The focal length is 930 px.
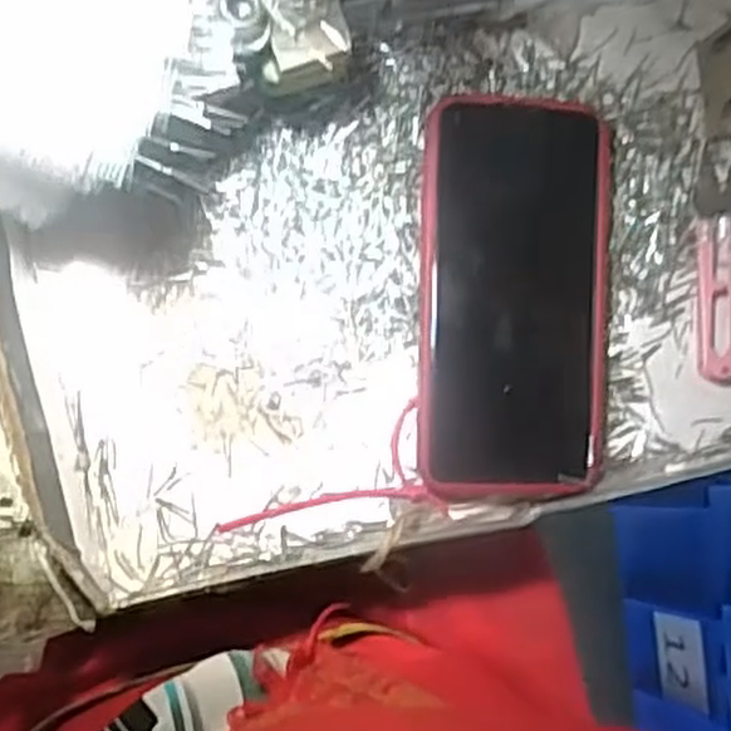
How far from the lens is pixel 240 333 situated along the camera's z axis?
38.8 cm

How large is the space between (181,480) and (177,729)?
4.12 inches

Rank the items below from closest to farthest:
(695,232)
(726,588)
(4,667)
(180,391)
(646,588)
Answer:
(4,667)
(180,391)
(695,232)
(726,588)
(646,588)

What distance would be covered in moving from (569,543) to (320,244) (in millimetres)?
831

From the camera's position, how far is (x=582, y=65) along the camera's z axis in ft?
1.42

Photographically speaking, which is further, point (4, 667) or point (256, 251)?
point (256, 251)

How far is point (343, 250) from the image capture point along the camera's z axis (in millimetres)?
399

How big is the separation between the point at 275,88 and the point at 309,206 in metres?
0.06

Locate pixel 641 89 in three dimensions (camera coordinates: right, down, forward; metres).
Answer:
(0.118, -0.116, 0.438)

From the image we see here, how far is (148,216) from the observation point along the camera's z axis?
15.26 inches

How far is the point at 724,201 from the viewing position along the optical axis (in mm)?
436

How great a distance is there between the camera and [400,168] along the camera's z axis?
40.6cm

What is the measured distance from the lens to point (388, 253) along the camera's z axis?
1.316 ft

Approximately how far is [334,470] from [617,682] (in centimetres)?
84.5

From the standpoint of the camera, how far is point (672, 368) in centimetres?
42.4

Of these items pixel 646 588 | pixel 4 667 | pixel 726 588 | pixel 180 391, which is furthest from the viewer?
pixel 646 588

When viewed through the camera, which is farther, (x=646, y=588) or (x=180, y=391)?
(x=646, y=588)

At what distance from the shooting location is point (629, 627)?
3.547 feet

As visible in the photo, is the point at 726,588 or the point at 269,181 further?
the point at 726,588

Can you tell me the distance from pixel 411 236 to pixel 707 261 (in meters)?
0.13

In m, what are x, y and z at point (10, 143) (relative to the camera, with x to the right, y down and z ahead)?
(-0.119, -0.072, 0.320)

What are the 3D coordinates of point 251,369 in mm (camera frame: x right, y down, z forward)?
(-48, 3, 388)

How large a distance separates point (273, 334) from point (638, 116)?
187 mm
